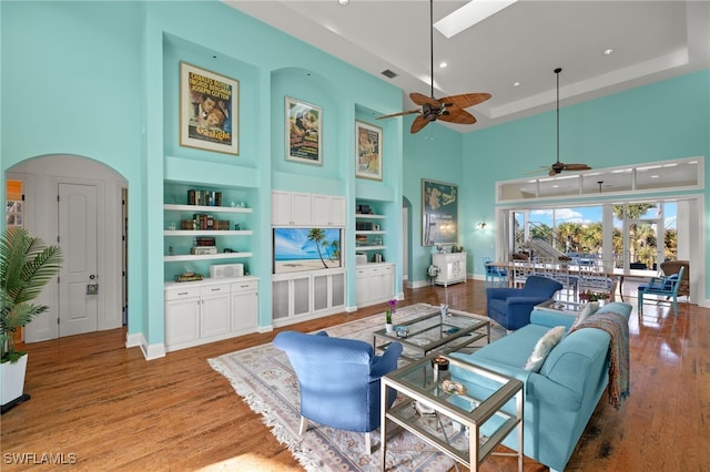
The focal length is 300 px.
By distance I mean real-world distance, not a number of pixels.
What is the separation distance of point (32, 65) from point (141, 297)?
3.07 m

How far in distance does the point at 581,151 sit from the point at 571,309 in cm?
602

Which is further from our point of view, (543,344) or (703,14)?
(703,14)

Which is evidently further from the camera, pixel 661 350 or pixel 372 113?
pixel 372 113

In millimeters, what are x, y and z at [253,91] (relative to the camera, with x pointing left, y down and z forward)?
(1680, -2396, 4895)

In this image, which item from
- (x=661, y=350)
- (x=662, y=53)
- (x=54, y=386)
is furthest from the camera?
(x=662, y=53)

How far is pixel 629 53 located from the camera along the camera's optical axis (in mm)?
5996

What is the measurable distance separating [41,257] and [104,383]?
143cm

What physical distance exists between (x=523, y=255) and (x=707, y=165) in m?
4.23

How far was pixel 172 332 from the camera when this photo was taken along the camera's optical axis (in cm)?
393

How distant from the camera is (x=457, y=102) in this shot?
3.28m

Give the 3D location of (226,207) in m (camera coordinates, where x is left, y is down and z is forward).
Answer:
(1.97, -0.44, 4.55)

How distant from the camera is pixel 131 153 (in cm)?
409

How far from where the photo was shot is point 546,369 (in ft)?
6.33

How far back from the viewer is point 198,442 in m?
2.25

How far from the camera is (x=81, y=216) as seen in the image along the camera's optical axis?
447 cm

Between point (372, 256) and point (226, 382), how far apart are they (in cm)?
444

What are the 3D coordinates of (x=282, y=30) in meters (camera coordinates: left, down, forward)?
(1.21, -3.43, 4.93)

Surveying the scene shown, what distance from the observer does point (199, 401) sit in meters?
2.79

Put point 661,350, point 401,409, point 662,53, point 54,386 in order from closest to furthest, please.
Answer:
point 401,409
point 54,386
point 661,350
point 662,53

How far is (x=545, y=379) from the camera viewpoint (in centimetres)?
189

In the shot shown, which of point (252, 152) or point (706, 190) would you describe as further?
point (706, 190)

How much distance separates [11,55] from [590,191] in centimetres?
1126
